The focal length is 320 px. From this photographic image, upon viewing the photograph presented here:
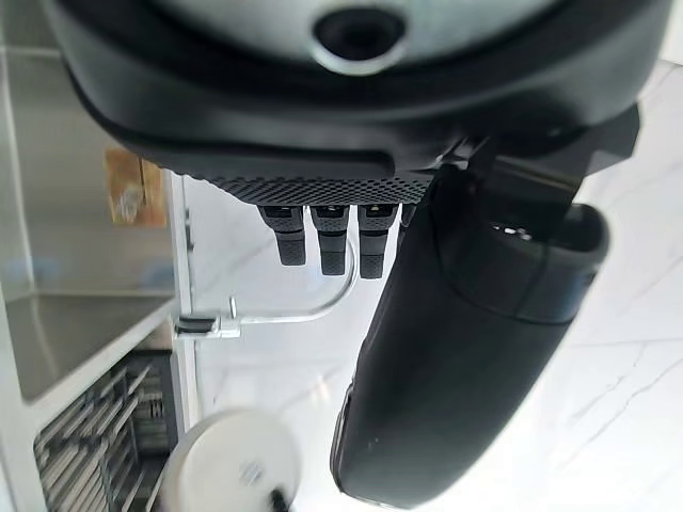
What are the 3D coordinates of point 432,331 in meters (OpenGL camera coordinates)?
(0.017, -0.014, -0.071)

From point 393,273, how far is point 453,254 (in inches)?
0.62

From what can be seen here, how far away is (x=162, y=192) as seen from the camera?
20.39 inches

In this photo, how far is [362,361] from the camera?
3.46 inches

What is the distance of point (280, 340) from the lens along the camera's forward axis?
70.3 centimetres

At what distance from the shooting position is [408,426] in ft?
0.267

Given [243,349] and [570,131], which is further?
[243,349]

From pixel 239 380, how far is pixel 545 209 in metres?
0.739

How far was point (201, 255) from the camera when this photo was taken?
0.624 meters

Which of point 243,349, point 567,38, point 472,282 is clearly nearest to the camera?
point 567,38

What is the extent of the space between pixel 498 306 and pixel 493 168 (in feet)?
0.088

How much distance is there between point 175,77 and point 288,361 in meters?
0.719

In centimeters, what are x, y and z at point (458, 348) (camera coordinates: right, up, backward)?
(2.2, -1.8, -7.1)

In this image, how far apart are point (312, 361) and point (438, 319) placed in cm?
70.3

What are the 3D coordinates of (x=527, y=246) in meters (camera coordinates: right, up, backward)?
(0.031, 0.004, -0.058)

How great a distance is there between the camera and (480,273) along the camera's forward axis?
0.063m

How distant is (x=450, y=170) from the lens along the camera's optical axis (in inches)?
2.56

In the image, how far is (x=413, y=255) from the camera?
0.071 metres

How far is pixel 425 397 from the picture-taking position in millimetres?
77

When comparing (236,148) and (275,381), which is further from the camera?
(275,381)

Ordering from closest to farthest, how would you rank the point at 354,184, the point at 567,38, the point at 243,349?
the point at 567,38, the point at 354,184, the point at 243,349

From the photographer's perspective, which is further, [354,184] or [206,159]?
[354,184]

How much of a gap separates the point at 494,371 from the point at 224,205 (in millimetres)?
636
